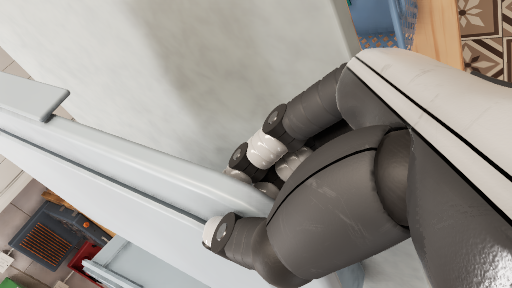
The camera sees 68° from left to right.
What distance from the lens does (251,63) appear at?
398 millimetres

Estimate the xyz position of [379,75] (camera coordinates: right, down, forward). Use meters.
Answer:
(0.035, -0.019, 0.106)

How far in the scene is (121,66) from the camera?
21.06 inches

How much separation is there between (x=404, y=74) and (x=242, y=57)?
31.3 cm

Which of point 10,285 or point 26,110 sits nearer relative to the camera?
point 26,110

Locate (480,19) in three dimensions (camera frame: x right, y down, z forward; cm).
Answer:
(67.0, -37.2, 113.6)

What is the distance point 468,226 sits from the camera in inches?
2.37

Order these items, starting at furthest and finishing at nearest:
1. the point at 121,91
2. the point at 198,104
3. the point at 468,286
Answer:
the point at 121,91, the point at 198,104, the point at 468,286

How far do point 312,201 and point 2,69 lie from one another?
2.119m

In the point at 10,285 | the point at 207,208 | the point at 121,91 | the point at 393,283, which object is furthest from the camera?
the point at 10,285

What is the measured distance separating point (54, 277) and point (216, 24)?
2276mm

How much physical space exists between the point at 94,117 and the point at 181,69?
1.169 ft

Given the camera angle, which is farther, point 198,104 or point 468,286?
point 198,104

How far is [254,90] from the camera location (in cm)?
43.2

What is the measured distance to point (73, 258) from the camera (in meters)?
2.192

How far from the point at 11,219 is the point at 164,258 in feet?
6.364

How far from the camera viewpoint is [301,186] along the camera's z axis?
9.5 cm

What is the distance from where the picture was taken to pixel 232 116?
1.633ft

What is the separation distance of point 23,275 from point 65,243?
0.817 ft

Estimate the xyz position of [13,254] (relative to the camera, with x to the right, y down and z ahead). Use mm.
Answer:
(-1266, 577, 1987)

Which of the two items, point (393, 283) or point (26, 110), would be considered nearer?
point (26, 110)

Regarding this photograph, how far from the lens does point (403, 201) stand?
0.080 metres

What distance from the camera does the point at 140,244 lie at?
44.9cm
